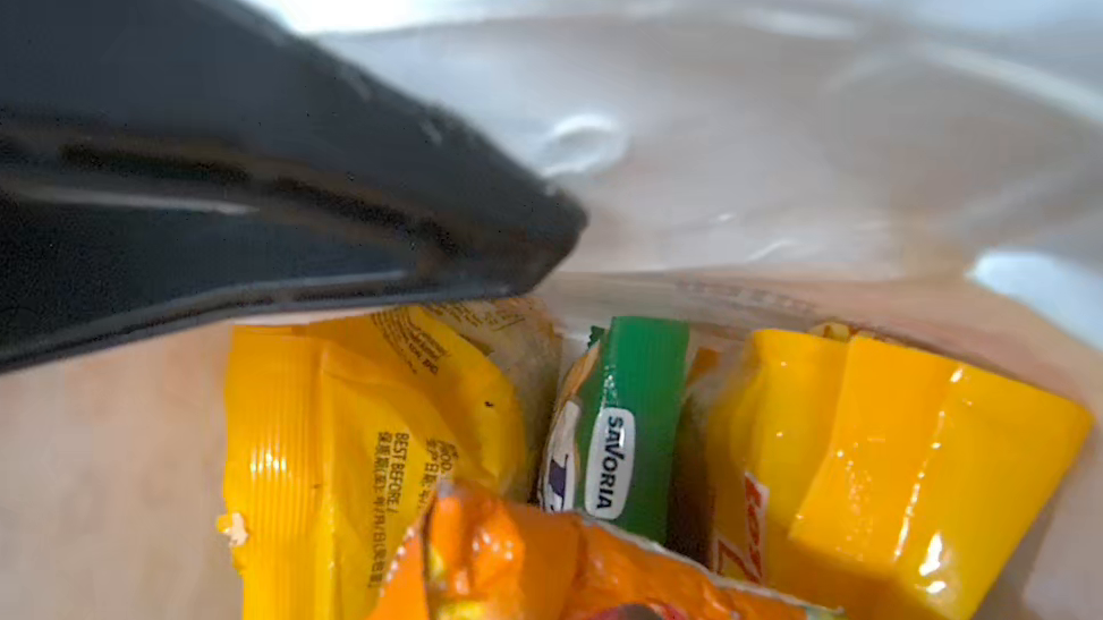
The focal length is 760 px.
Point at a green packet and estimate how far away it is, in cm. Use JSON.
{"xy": [616, 418], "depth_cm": 16.1}
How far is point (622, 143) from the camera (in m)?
0.07
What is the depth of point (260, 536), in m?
0.15
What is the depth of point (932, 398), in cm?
13.2
